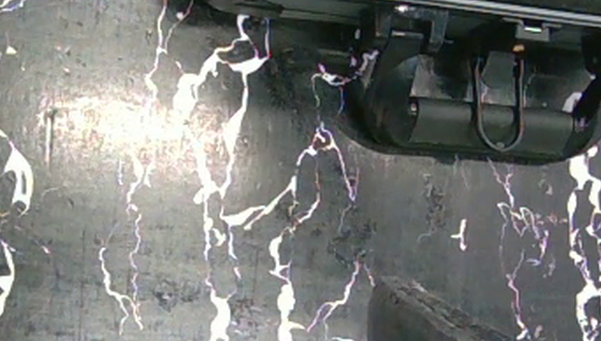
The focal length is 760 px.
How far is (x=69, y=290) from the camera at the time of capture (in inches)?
13.19

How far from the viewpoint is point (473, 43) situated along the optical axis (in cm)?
39.4

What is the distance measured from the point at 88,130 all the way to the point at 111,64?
0.034m

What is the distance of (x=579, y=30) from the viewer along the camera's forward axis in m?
0.393

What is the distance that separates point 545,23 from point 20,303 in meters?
0.275

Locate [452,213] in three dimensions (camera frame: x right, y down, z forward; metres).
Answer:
(0.076, 0.023, 0.413)

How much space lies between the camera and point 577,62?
1.383 feet

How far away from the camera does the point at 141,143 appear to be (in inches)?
13.93

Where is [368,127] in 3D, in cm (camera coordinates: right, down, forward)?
(3.2, -2.1, 39.4)

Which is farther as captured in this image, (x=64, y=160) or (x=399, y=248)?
(x=399, y=248)

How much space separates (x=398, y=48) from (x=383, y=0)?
28 mm

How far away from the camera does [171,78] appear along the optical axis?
14.26 inches

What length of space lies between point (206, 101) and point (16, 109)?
91mm

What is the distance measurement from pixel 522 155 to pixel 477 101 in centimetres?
4.8

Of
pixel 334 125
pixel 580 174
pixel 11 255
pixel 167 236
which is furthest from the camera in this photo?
pixel 580 174

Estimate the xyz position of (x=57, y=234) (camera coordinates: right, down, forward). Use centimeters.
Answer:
(-11.1, 2.9, 33.5)

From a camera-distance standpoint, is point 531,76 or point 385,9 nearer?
point 385,9

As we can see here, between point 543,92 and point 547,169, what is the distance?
0.139 ft

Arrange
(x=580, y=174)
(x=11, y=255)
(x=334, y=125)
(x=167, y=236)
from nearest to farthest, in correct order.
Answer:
(x=11, y=255) < (x=167, y=236) < (x=334, y=125) < (x=580, y=174)

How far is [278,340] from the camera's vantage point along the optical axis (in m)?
0.371

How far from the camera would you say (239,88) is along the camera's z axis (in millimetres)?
375

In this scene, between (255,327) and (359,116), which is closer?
(255,327)

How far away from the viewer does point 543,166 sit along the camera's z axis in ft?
1.432
